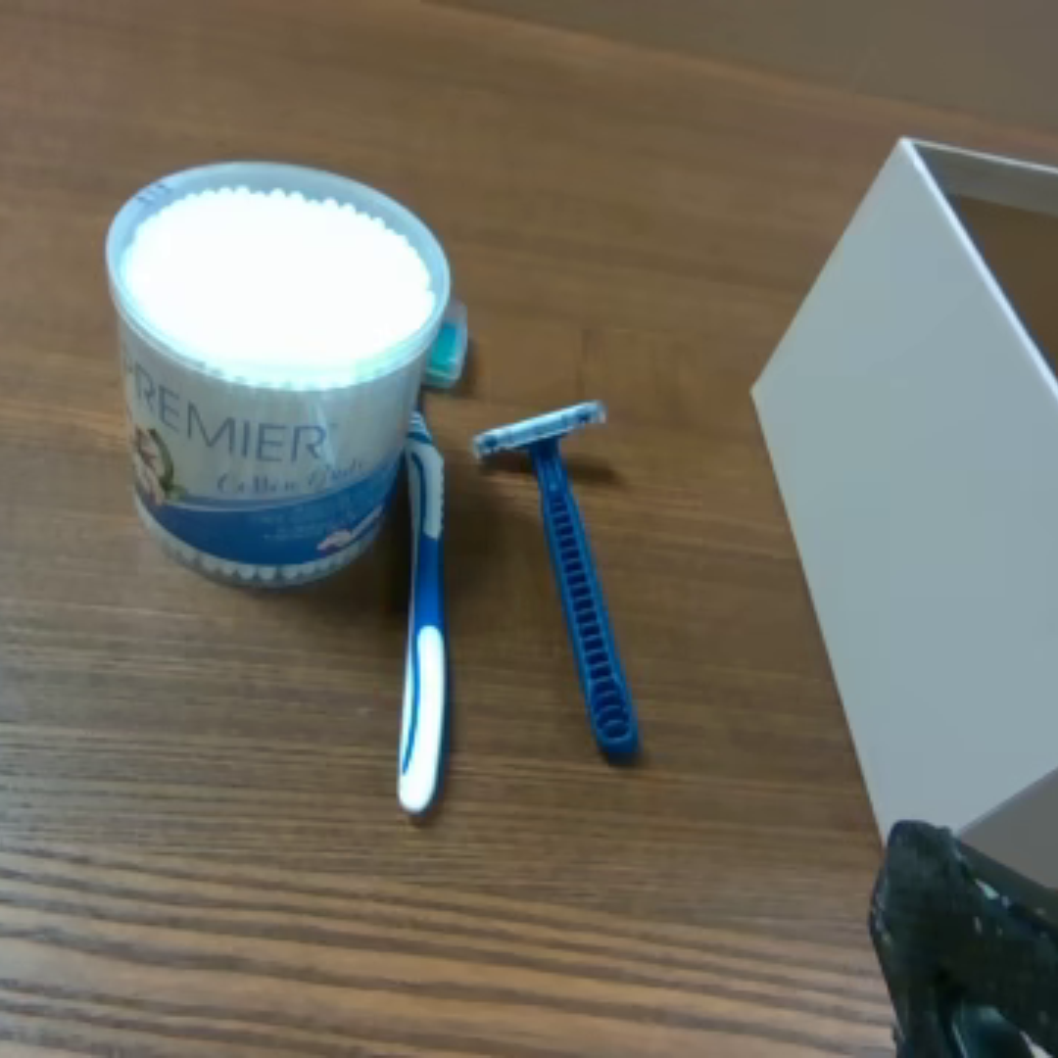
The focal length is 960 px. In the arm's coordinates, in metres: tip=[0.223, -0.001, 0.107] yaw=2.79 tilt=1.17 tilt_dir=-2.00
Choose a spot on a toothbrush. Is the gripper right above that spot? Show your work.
Toothbrush: pixel (424, 703)
Spot straight below the gripper: below the image
Error right in the image ≈ 0.021 m
Error up in the image ≈ 0.083 m
Image right, in the arm's axes = (cos(yaw), sin(yaw)) = (cos(2.79), sin(2.79)) = (-0.939, 0.344)
Image up, in the arm's axes = (-sin(yaw), cos(yaw)) = (-0.344, -0.939)
Move = error right · image right + error up · image up = 0.021 · (-0.939, 0.344) + 0.083 · (-0.344, -0.939) = (-0.048, -0.071) m
Target = tip + move = (0.223, -0.001) + (-0.048, -0.071) = (0.175, -0.072) m
Distance to move = √((-0.048)² + (-0.071)²) = 0.086 m
Lined up (within 0.02 m)? 0.086 ≥ 0.02, so no
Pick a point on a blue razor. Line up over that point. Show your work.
Blue razor: pixel (533, 436)
Spot straight below the gripper: below the image
Error right in the image ≈ 0.054 m
Error up in the image ≈ 0.178 m
Image right, in the arm's axes = (cos(yaw), sin(yaw)) = (cos(2.79), sin(2.79)) = (-0.939, 0.344)
Image up, in the arm's axes = (-sin(yaw), cos(yaw)) = (-0.344, -0.939)
Move = error right · image right + error up · image up = 0.054 · (-0.939, 0.344) + 0.178 · (-0.344, -0.939) = (-0.112, -0.149) m
Target = tip + move = (0.223, -0.001) + (-0.112, -0.149) = (0.111, -0.150) m
Distance to move = √((-0.112)² + (-0.149)²) = 0.186 m
Lined up already (within 0.02 m)? 0.186 ≥ 0.02, so no
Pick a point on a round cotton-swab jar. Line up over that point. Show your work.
Round cotton-swab jar: pixel (274, 265)
Spot straight below the gripper: below the image
Error right in the image ≈ -0.028 m
Error up in the image ≈ 0.154 m
Image right, in the arm's axes = (cos(yaw), sin(yaw)) = (cos(2.79), sin(2.79)) = (-0.939, 0.344)
Image up, in the arm's axes = (-sin(yaw), cos(yaw)) = (-0.344, -0.939)
Move = error right · image right + error up · image up = -0.028 · (-0.939, 0.344) + 0.154 · (-0.344, -0.939) = (-0.027, -0.154) m
Target = tip + move = (0.223, -0.001) + (-0.027, -0.154) = (0.196, -0.155) m
Distance to move = √((-0.027)² + (-0.154)²) = 0.156 m
Lined up already (within 0.02 m)? 0.156 ≥ 0.02, so no
